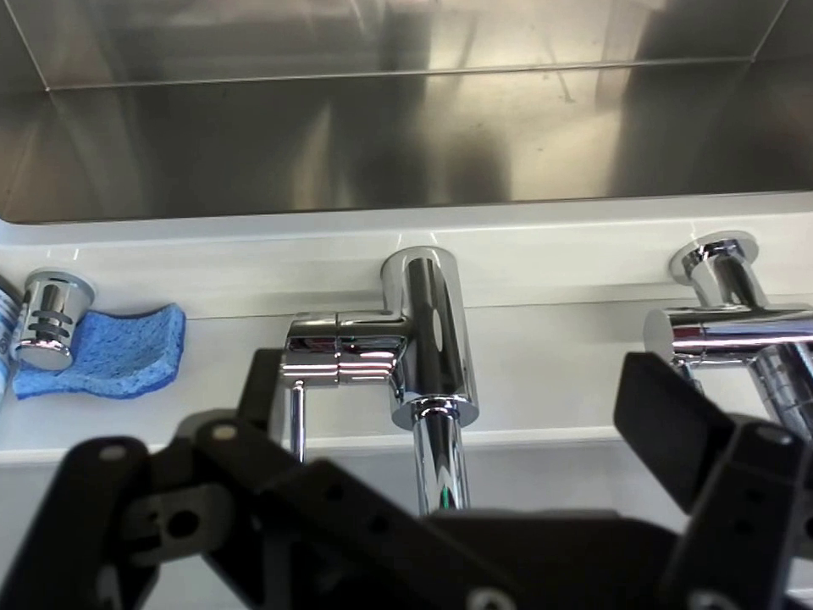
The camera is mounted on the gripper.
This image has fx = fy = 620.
1. If the chrome cap at pixel (55, 317) and the tall tap swapped places, would the chrome cap at pixel (55, 317) end up farther left in the picture?
no
2. Tapping the tall tap on its right side as the camera sees it: will that move the tall tap away from the chrome cap at pixel (55, 317)?
no
